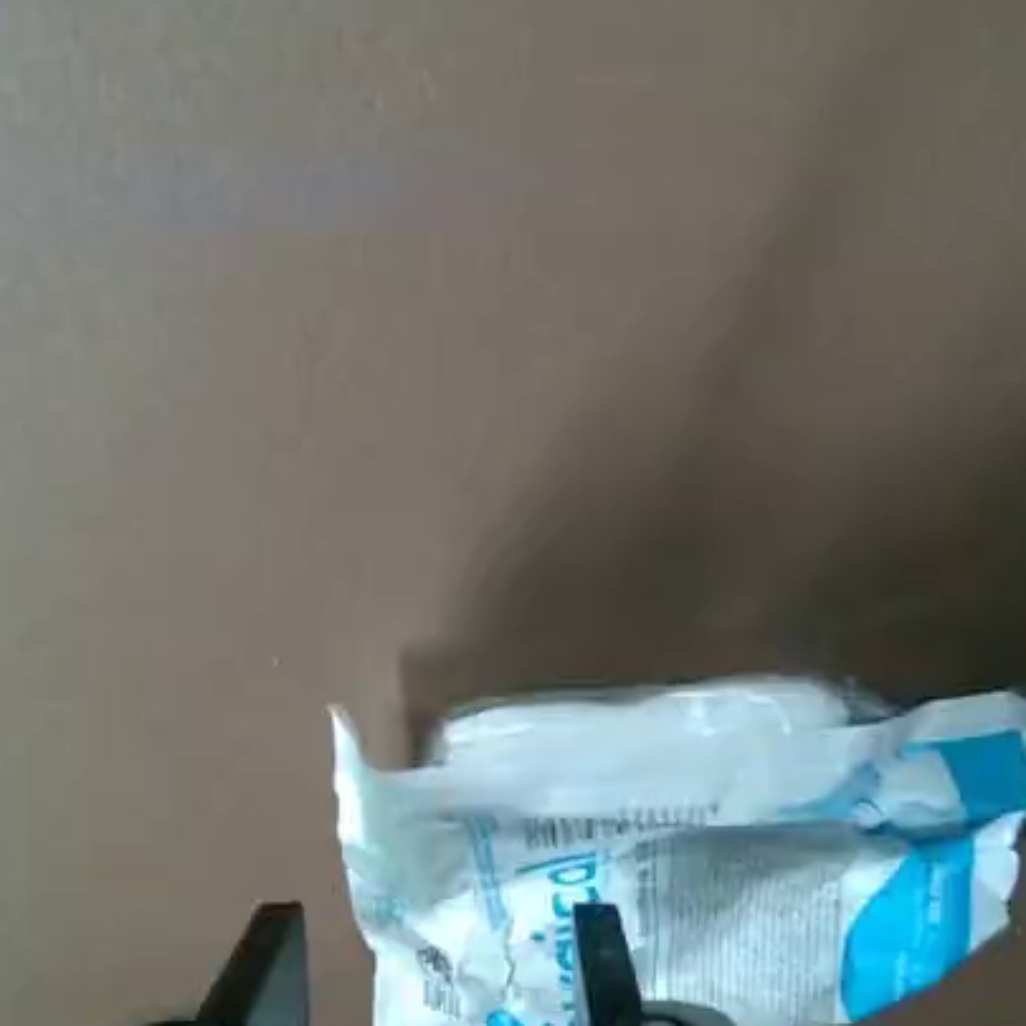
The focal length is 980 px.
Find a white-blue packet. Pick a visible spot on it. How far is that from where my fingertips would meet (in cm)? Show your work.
Where the fingertips would meet: pixel (443, 943), depth ≈ 15.6 cm
White-blue packet: pixel (697, 860), depth ≈ 15.7 cm
Ahead = object depth − fingertip depth = 15.7 − 15.6 = 0.1 cm
Right of the fingertips ≈ 4.1 cm
Down from the fingertips ≈ -1.3 cm
Distance = √(ahead² + right² + down²) = √(0.1² + 4.1² + (-1.3)²) = 4.3 cm
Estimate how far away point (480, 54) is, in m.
0.090
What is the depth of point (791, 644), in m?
0.148
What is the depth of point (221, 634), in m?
0.140
